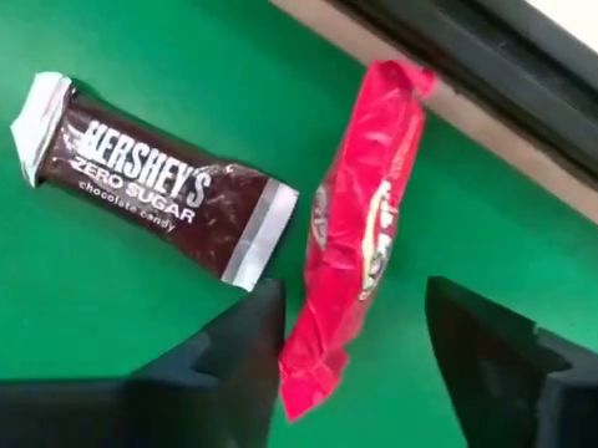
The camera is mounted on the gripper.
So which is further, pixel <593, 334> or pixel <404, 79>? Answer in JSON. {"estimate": "pixel <593, 334>"}
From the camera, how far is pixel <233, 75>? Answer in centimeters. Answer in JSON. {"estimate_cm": 10.9}
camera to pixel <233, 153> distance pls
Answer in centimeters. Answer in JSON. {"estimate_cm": 11.3}
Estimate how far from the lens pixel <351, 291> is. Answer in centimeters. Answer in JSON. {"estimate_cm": 8.4}
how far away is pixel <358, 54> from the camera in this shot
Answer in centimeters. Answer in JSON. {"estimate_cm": 10.5}
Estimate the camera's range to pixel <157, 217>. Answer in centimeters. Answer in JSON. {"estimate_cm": 10.7}
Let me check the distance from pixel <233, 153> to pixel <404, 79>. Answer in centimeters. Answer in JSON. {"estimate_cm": 5.2}
